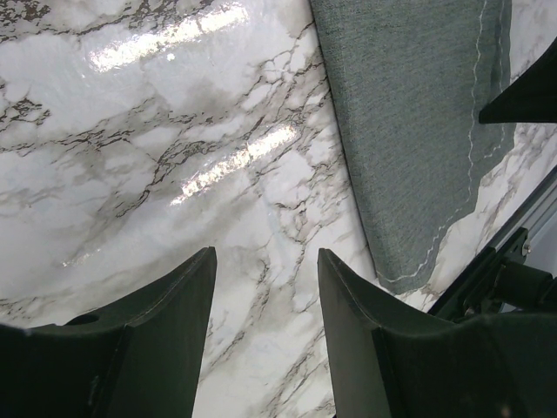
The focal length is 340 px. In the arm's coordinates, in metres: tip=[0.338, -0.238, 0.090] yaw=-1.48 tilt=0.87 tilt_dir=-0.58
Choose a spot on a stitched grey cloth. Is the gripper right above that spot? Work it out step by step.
Stitched grey cloth: at (414, 67)
Where the gripper would land: (198, 222)
Offset right in the image ≈ 0.194 m
Offset up in the image ≈ 0.106 m
Image right, in the arm's axes = (cos(yaw), sin(yaw)) = (cos(-1.48), sin(-1.48)) = (0.091, -0.996)
Image up, in the arm's axes = (-sin(yaw), cos(yaw)) = (0.996, 0.091)
Move = offset right × image right + offset up × image up = 0.194 × (0.091, -0.996) + 0.106 × (0.996, 0.091) = (0.123, -0.184) m
Goal = tip + move = (0.338, -0.238) + (0.123, -0.184) = (0.461, -0.422) m
Distance to move = √(0.123² + (-0.184)²) = 0.221 m
Lined up (within 0.02 m)? 0.221 ≥ 0.02, so no
